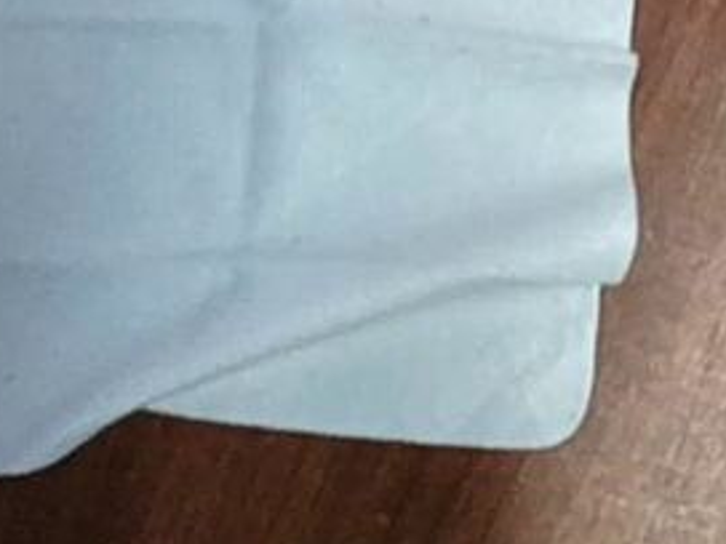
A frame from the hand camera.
- What's the range from the camera to the point at (633, 497)? A rough figure will do. Spell it out.
- one hundred fifty-three millimetres
- Tell me the distance from the viewpoint to the point at (452, 409). A rough figure will do. Spell it out.
- one hundred fifty-six millimetres
- Is the point at (377, 92) more distant from the camera than 130 millimetres? Answer yes or no.
- yes
- the point at (28, 212) further than 300 millimetres from cam
Answer yes or no.
- no
- Distance from the point at (505, 110) to the point at (452, 409)? A rough figure will do. Spell it out.
- fifty-four millimetres
